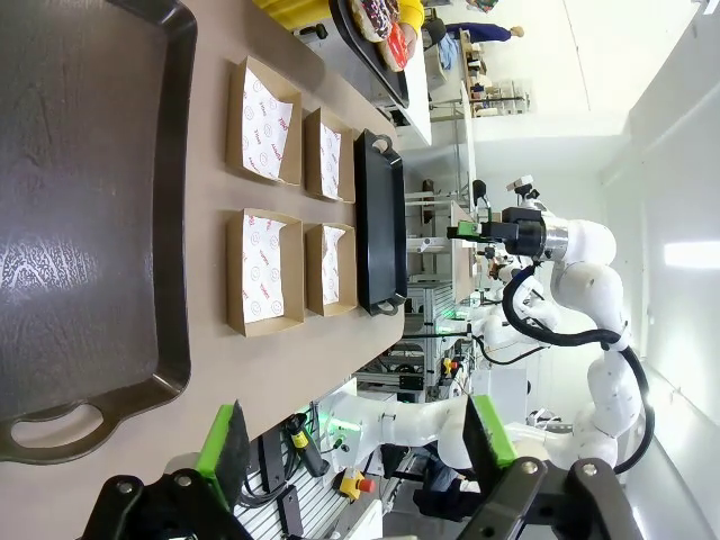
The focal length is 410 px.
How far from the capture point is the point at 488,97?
4.199 meters

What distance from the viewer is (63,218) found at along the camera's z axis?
254 mm

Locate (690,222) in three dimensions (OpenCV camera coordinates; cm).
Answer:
(251.8, -40.7, 235.1)

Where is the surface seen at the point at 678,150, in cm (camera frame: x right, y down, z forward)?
(255.0, -100.1, 242.2)

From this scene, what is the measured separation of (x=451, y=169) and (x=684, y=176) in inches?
99.14

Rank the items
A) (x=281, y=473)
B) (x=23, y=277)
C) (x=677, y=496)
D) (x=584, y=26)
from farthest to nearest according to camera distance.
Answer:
(x=584, y=26)
(x=677, y=496)
(x=281, y=473)
(x=23, y=277)

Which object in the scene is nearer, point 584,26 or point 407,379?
point 407,379

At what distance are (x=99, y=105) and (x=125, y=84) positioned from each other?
0.124 ft

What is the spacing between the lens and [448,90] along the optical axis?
3.999m

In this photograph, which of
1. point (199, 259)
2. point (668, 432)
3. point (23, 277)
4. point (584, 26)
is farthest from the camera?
point (584, 26)

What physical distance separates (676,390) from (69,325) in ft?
11.657

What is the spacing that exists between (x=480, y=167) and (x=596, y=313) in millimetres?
4222

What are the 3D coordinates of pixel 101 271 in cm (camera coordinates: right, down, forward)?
(-21.3, -0.3, 29.1)

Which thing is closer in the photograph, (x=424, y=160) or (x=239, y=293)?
(x=239, y=293)

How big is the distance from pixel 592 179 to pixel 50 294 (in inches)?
195.99

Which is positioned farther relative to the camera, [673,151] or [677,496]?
[673,151]

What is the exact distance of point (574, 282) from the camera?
2.222ft

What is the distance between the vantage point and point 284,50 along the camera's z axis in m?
0.557

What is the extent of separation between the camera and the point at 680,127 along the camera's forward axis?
235.3cm

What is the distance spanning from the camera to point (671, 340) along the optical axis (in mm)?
2615

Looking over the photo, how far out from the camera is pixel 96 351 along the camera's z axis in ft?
0.926

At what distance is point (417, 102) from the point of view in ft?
4.854

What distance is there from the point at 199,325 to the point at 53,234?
0.192 m
